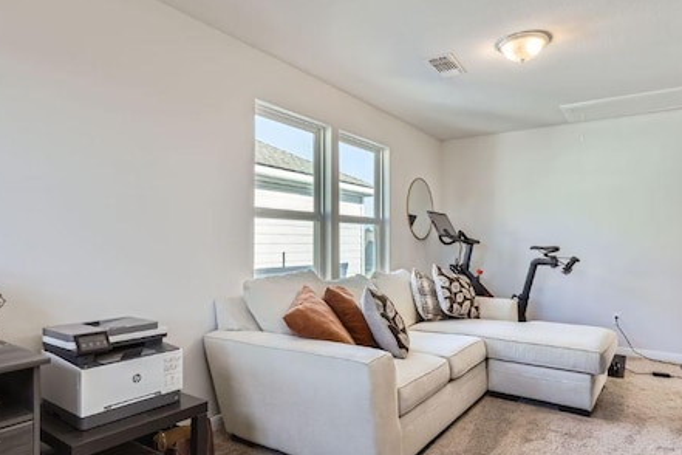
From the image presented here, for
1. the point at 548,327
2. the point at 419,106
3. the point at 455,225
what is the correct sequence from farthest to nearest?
1. the point at 455,225
2. the point at 419,106
3. the point at 548,327

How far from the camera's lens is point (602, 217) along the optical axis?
4621 millimetres

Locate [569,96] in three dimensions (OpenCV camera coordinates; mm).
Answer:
(1944, -1106, 3949)

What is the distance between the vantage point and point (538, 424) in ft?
9.23

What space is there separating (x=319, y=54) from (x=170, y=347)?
6.93 ft

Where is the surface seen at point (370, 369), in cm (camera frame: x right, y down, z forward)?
(13, 62, 199)

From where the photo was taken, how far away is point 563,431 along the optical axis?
272cm

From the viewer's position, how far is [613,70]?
3.35m

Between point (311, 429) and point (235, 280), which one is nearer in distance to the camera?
point (311, 429)

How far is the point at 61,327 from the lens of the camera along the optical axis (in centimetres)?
186

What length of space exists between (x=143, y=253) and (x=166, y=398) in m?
0.79

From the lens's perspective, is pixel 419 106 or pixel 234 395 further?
pixel 419 106

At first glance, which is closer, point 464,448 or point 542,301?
point 464,448

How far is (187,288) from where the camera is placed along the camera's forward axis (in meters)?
2.56

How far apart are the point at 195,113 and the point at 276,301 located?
3.85 feet

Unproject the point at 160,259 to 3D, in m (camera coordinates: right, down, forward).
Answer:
(-0.96, 0.17, 2.43)

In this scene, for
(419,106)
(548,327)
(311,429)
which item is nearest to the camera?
(311,429)

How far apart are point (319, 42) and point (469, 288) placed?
241cm

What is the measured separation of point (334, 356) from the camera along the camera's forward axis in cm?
209

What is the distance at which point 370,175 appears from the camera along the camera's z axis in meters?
4.43

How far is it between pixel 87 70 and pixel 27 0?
329mm

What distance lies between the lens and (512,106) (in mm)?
4221

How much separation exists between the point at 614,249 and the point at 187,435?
4.28m
